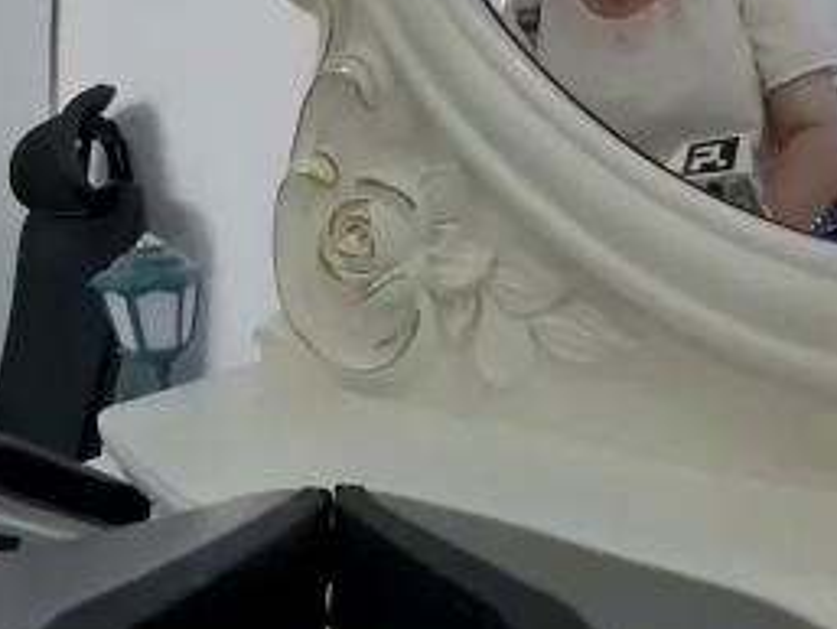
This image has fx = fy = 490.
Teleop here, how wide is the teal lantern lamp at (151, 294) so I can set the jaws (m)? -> 0.075 m
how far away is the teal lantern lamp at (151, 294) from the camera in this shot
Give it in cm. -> 31.8 cm
